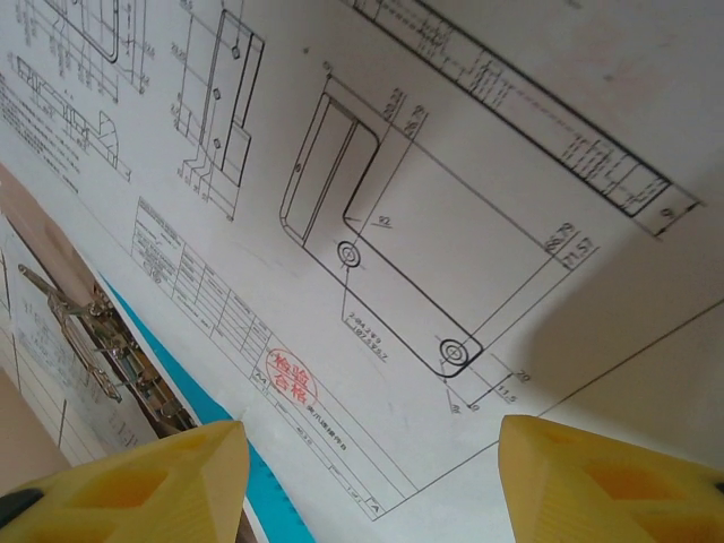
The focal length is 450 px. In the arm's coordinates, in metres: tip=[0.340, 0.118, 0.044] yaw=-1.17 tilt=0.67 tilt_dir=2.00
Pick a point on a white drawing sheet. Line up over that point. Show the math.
White drawing sheet: at (453, 204)
Going straight down, the gripper lands at: (444, 366)
Error right in the picture ≈ 0.000 m
Error up in the picture ≈ 0.043 m
Picture right, in the arm's axes = (cos(yaw), sin(yaw)) = (cos(-1.17), sin(-1.17)) = (0.390, -0.921)
Picture up, in the arm's axes = (-sin(yaw), cos(yaw)) = (0.921, 0.390)
Move = error right × picture right + error up × picture up = 0.000 × (0.390, -0.921) + 0.043 × (0.921, 0.390) = (0.040, 0.017) m
New position = tip + move = (0.340, 0.118) + (0.040, 0.017) = (0.380, 0.135) m
Length of the move = √(0.040² + 0.017²) = 0.043 m
Lined up already (within 0.02 m)? 0.043 ≥ 0.02, so no
